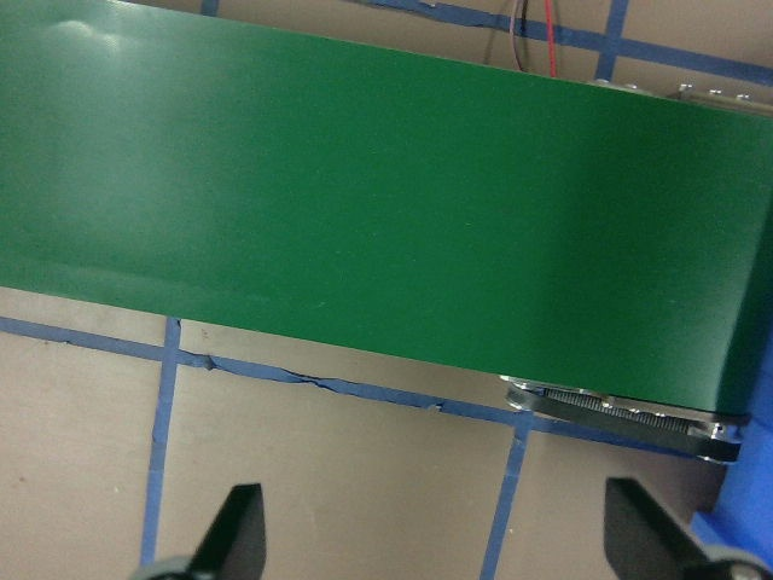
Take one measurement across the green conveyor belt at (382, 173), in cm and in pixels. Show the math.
Physical span ≈ 14.6 cm
Endpoints: (352, 346), (404, 53)
Span in the image = sqrt((404 - 352)^2 + (346 - 53)^2) = 298 px
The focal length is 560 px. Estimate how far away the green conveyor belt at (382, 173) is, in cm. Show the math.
Distance from the camera = focal length * physical span / span in the image = 560 * 14.6 / 298 = 27.4 cm
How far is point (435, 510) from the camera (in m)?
0.387
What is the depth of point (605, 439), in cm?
37.3
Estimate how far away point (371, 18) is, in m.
0.328
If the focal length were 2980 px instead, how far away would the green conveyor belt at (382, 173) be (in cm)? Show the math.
Distance from the camera = focal length * physical span / span in the image = 2980 * 14.6 / 298 = 146.0 cm
